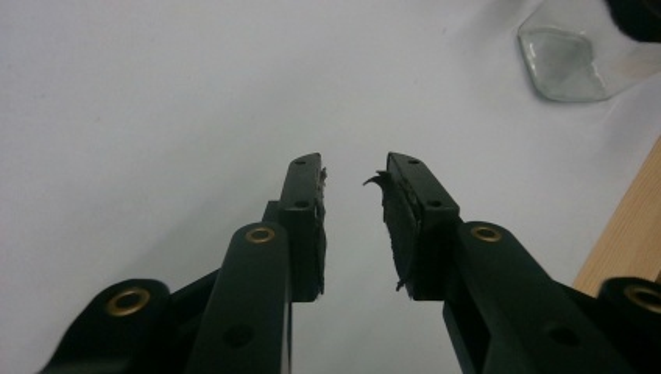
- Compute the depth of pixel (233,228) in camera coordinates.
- 18.3 cm
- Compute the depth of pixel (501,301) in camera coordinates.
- 5.8 cm
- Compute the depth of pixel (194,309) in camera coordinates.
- 6.8 cm
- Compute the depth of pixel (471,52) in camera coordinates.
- 25.1 cm
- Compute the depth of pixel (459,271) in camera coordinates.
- 7.6 cm
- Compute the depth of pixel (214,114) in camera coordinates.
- 19.9 cm
